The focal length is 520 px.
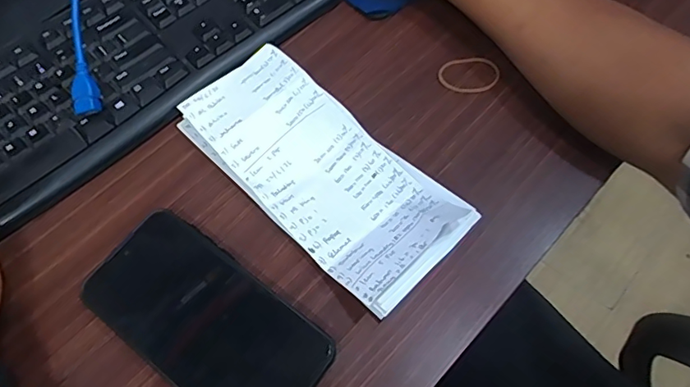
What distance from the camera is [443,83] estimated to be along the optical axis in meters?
0.41

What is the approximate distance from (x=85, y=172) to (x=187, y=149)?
7.7 cm

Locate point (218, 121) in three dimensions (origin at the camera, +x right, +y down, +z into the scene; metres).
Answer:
(-0.094, -0.053, 0.382)

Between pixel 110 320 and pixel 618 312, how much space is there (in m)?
1.06

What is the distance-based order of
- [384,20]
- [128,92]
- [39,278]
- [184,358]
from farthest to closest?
[384,20]
[128,92]
[39,278]
[184,358]

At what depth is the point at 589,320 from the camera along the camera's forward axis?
1102mm

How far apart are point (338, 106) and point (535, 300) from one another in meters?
0.33

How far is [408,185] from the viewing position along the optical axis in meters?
0.36

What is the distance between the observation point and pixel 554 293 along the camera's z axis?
3.717 ft

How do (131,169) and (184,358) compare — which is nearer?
(184,358)

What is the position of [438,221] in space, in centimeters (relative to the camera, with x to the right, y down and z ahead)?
(5.8, 1.8, 32.3)

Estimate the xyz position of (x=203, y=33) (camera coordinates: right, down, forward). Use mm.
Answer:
(-117, -133, 426)

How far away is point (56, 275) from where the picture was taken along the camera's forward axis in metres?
0.36

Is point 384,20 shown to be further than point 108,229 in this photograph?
Yes

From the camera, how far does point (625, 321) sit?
107.3 cm

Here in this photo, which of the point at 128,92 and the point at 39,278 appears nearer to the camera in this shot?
the point at 39,278

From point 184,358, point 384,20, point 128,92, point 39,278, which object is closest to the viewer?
point 184,358

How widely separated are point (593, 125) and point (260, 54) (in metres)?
0.26

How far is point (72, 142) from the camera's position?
38.9 centimetres

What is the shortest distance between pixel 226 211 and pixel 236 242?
25 millimetres

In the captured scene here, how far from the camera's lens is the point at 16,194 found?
0.37 meters

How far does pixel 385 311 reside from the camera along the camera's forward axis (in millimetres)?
320

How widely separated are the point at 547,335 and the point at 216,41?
1.427 ft
